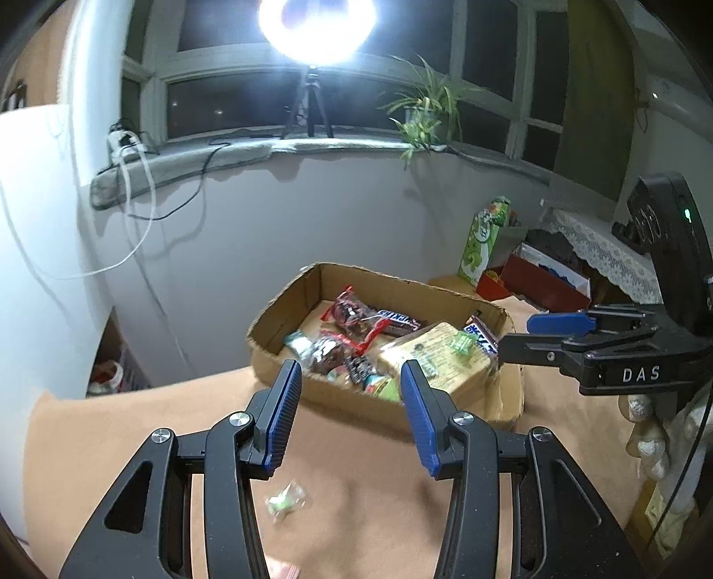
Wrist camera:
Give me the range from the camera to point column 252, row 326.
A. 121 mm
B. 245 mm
B.
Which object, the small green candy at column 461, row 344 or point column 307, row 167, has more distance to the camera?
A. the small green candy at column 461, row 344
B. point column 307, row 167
B.
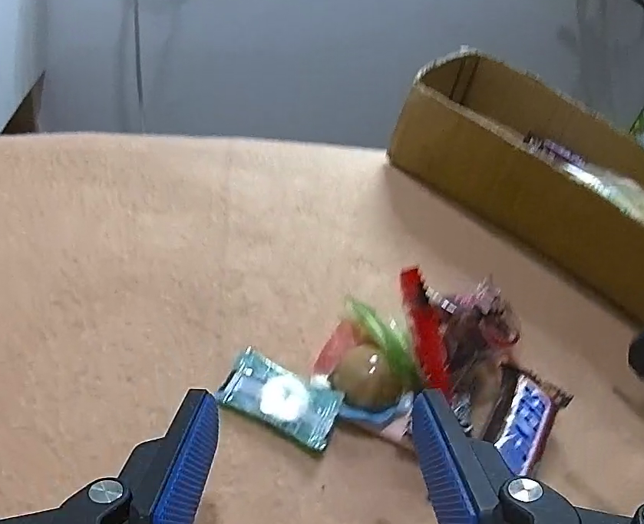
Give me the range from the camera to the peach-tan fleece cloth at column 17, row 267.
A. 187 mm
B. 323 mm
A.
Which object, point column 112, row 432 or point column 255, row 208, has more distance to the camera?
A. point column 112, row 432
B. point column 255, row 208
B.
